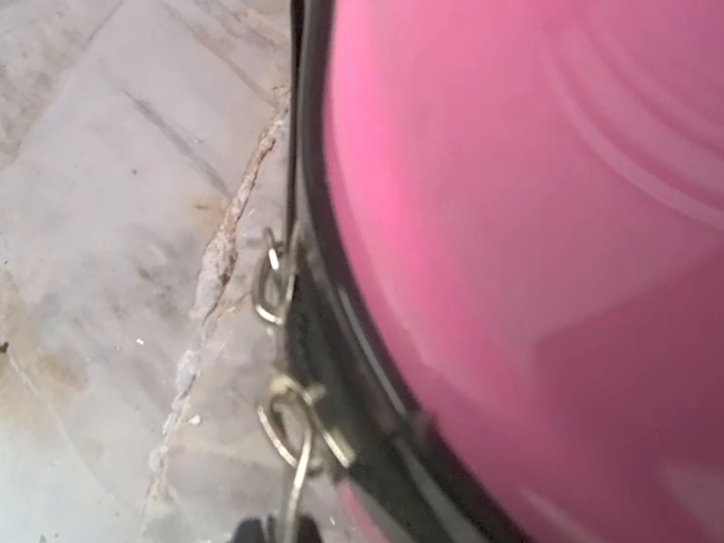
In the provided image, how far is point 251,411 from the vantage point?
0.651ft

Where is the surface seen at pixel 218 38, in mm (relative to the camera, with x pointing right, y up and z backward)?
(-58, 86, -250)

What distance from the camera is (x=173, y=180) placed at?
0.22 m

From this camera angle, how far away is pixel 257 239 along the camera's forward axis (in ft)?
0.72

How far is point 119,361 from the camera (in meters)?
0.20

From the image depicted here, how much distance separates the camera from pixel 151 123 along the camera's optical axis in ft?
0.76

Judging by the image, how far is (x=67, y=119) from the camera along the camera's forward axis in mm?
226

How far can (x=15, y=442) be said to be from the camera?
0.18m

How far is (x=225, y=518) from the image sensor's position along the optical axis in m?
0.19

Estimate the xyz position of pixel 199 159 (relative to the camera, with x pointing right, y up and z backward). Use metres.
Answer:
(-0.059, 0.038, -0.228)

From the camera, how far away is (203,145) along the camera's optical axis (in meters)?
0.23

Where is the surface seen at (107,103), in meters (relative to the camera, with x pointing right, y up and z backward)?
(-0.095, 0.058, -0.231)
